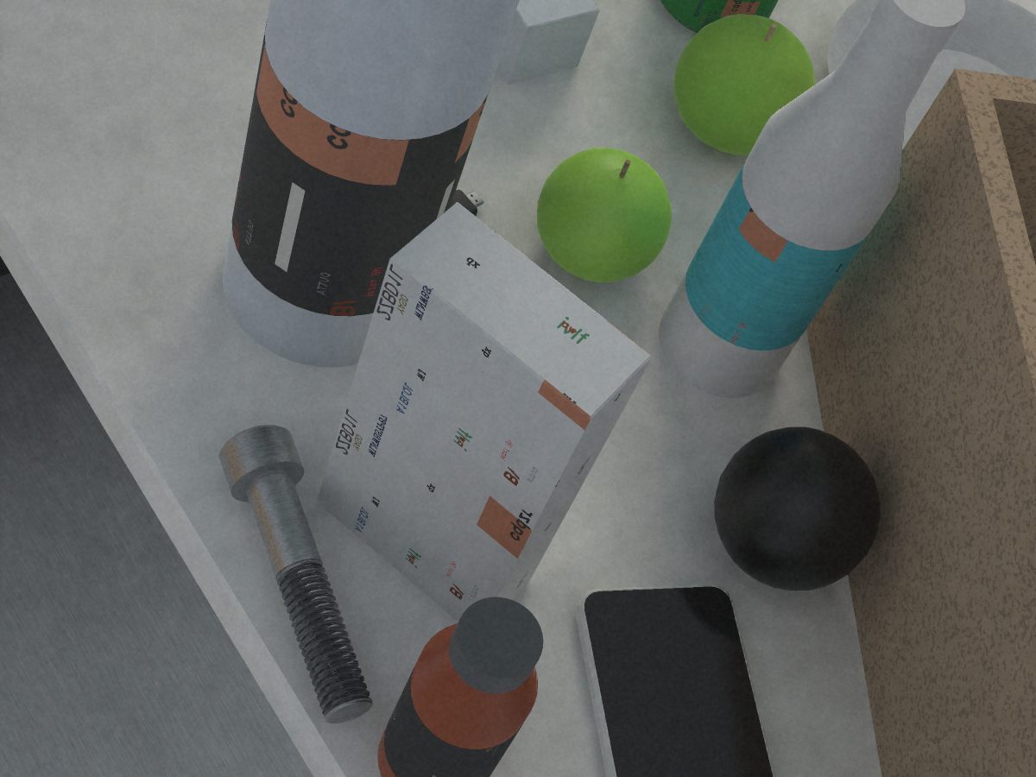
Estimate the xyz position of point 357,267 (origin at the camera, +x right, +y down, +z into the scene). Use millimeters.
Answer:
(-65, -49, 719)

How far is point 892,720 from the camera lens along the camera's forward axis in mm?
732

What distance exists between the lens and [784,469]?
2.388ft

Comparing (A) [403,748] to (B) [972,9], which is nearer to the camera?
(A) [403,748]

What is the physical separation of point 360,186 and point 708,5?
0.32m

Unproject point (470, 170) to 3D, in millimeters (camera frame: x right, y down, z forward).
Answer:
(-23, -105, 860)

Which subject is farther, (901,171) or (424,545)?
(901,171)

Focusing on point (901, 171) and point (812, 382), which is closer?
point (901, 171)

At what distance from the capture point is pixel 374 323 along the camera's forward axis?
632mm

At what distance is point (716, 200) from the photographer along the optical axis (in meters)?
0.89

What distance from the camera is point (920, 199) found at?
0.75 metres

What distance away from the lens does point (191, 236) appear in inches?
31.48

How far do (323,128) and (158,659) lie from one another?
3.058 ft

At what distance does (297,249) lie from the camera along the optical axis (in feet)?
2.35

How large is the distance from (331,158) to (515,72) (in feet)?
0.80

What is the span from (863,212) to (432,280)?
0.672ft

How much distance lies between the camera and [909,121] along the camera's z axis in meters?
0.95
